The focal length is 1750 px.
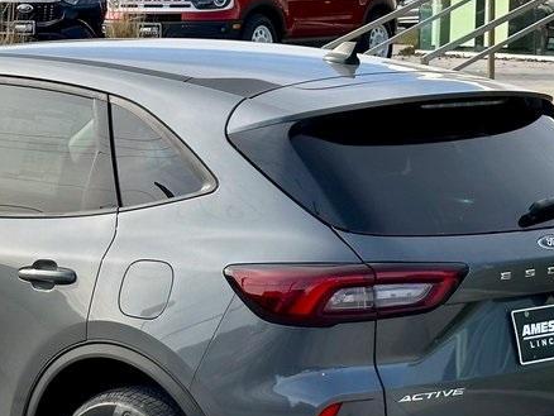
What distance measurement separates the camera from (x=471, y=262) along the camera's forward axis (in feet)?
15.6

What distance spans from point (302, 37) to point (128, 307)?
58.2ft

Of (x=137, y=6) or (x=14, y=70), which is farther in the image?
(x=137, y=6)

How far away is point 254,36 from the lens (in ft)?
71.3

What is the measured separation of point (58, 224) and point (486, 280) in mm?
1295

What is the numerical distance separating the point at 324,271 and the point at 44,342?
0.97 meters

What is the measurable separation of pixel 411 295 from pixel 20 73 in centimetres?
164

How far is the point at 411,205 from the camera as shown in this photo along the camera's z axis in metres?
4.82

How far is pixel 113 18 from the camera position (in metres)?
21.6

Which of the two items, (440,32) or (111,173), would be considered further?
(440,32)

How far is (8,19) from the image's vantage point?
22.9 m

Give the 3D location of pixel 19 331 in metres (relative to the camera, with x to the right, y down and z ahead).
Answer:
(-0.77, 0.37, 5.16)

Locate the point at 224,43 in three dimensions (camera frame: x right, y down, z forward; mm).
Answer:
(-180, -562, 5989)

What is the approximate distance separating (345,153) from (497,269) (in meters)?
0.53

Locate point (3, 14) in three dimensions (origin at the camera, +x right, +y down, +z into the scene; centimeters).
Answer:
(-362, -257, 2300)

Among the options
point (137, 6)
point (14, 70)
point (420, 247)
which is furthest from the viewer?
point (137, 6)

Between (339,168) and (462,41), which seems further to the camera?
(462,41)

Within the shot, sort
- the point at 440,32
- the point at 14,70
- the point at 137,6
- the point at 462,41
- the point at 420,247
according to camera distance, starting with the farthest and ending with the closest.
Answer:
the point at 440,32
the point at 137,6
the point at 462,41
the point at 14,70
the point at 420,247

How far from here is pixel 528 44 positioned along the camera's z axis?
82.1 feet

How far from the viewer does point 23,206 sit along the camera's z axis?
5344 mm

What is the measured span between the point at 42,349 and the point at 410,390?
3.74 feet

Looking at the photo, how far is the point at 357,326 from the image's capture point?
4594 millimetres

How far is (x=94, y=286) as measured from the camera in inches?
196
